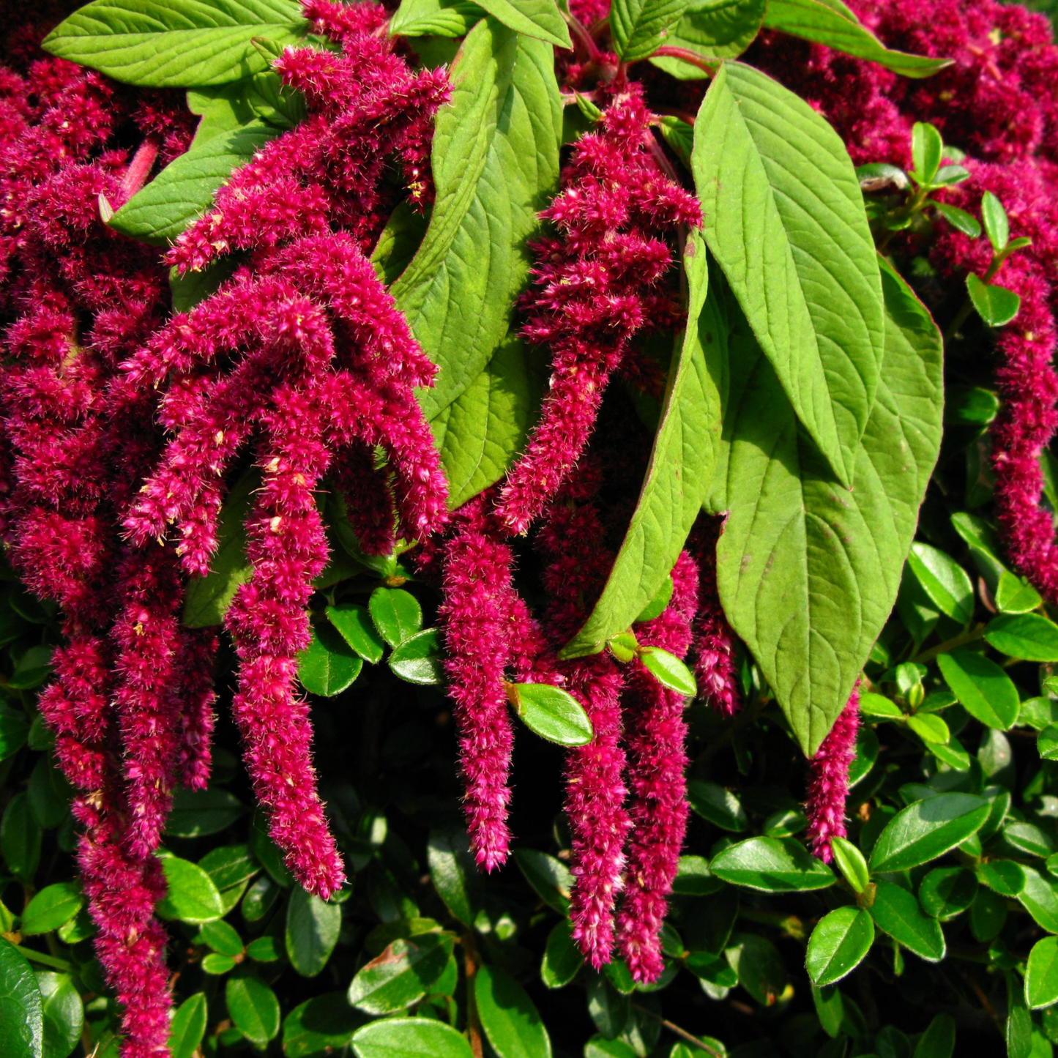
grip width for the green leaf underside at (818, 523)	5.2 centimeters
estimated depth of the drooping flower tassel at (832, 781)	31.7 centimeters
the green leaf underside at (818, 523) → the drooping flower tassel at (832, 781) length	6.8 centimeters
